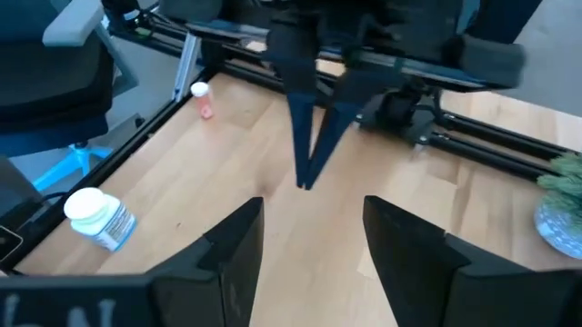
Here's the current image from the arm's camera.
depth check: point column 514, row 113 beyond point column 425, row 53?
Yes.
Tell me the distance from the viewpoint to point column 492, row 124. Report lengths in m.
Point column 492, row 124 sits about 0.499 m away.
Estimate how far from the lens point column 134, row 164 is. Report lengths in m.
0.453 m.
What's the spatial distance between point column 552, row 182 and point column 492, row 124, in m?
Just about 0.187 m.
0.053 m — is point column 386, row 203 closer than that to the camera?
No.
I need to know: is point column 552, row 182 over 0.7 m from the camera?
No.
